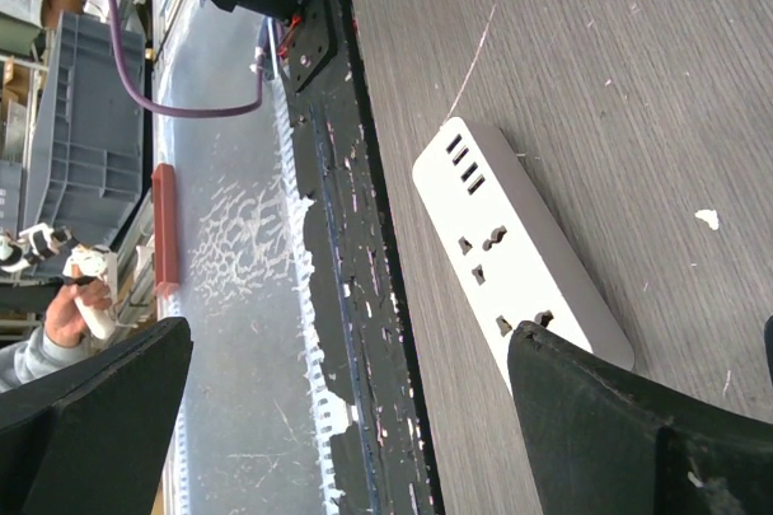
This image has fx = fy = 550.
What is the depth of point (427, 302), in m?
0.356
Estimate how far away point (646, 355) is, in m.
0.236
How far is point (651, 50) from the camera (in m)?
0.245
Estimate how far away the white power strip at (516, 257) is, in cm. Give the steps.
Real size: about 5.5 cm
Edges: (464, 289), (560, 231)
Size in pixels = sqrt((560 - 464)^2 + (289 - 231)^2) = 112 px
Distance from the camera = focal length * real size / size in pixels = 550 * 5.5 / 112 = 27.0 cm
